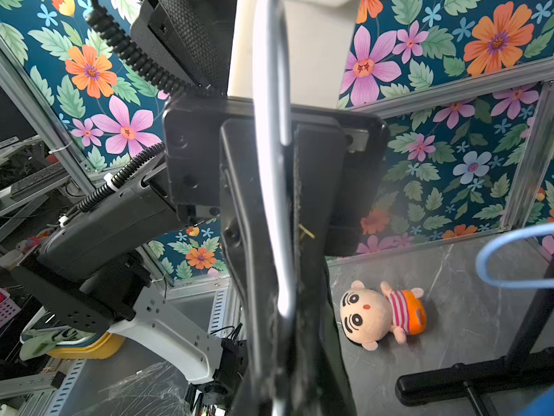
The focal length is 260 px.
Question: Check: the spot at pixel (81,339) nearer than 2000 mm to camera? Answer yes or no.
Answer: Yes.

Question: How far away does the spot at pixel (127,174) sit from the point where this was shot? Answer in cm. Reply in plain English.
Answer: In this image, the depth of the spot at pixel (127,174) is roughly 24.3 cm.

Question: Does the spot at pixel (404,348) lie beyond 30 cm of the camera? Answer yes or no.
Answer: Yes.

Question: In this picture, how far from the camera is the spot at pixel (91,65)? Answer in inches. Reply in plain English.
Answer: The spot at pixel (91,65) lies at roughly 19.4 in from the camera.

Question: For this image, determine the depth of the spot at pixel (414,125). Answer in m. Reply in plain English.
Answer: Along the camera's viewing axis, the spot at pixel (414,125) is 0.562 m out.

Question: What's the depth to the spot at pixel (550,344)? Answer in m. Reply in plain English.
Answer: The spot at pixel (550,344) is at a depth of 0.488 m.

